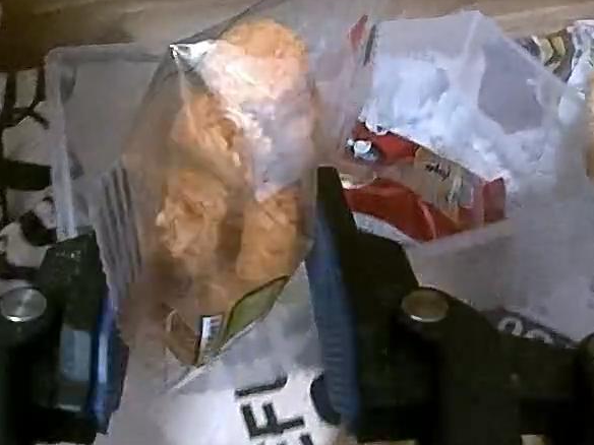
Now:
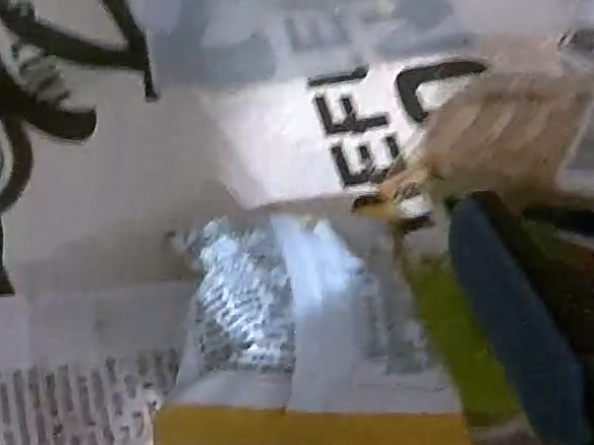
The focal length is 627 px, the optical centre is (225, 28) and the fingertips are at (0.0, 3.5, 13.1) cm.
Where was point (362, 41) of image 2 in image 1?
[283, 352]
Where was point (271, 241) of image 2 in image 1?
out of view
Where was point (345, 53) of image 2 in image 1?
[268, 364]
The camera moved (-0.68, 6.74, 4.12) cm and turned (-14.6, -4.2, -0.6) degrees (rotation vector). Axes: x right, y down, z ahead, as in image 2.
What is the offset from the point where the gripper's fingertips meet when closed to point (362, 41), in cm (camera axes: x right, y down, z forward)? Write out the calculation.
Same point in image 1: (283, 352)
Lens distortion: too large to triangulate
Estimated depth: about 20.1 cm
Right of the camera = (x - centre x) * depth / focal length = (362 - 225) * 20.1 / 627 = 4.4 cm
Down from the camera = (y - centre y) * depth / focal length = (41 - 28) * 20.1 / 627 = 0.4 cm
From the fingertips = (right, down, depth) - fingertips = (4.4, 0.4, 20.1) - (0.0, 3.5, 13.1) = (4.4, -3.1, 7.0) cm
Would closing now pinch that exact spot? no
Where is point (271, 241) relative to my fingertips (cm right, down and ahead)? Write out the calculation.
Same point in image 1: out of view, so can't triangulate
Estimated depth: about 12.6 cm
Right of the camera: about 1.0 cm
Down from the camera: about 4.5 cm
From the fingertips = (right, down, depth) - fingertips = (1.0, 4.5, 12.6) - (0.0, 3.5, 13.1) = (1.0, 1.0, -0.5) cm
Would closing now pinch that exact spot? yes
